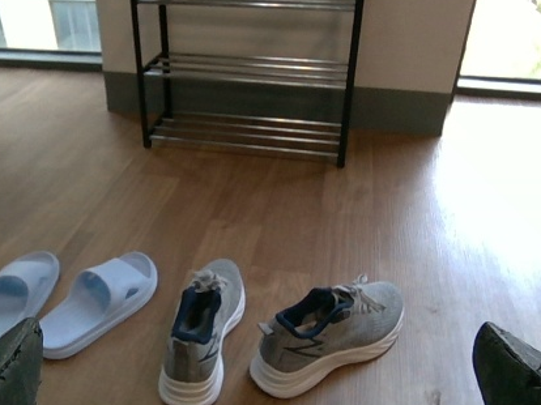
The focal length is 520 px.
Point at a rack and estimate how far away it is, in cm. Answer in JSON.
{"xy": [303, 137], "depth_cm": 139.0}
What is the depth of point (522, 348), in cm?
8.9
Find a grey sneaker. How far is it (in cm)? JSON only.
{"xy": [341, 324], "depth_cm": 69.2}
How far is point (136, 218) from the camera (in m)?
1.06
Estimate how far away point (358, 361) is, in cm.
72.4
